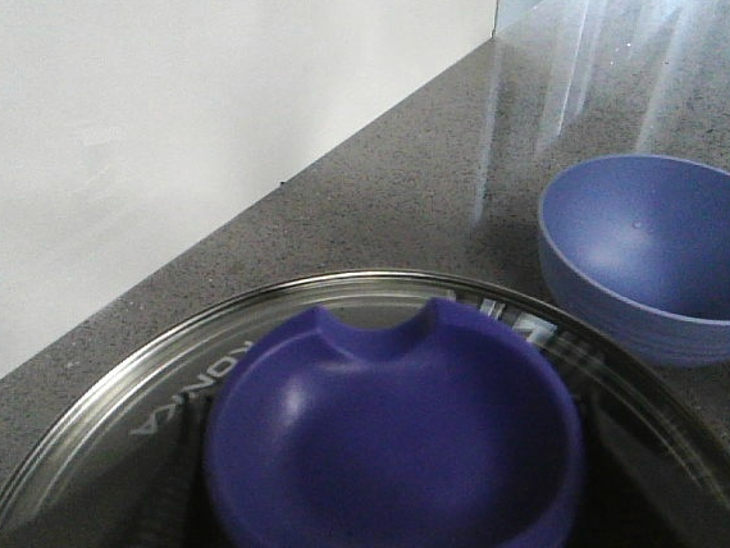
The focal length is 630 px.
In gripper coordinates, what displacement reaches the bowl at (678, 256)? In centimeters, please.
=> 18.3cm right / 6.9cm down / 27.7cm forward
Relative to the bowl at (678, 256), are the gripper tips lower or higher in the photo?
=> Lower
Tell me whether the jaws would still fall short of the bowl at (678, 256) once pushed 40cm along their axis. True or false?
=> False
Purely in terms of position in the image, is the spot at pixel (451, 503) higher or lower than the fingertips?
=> Lower
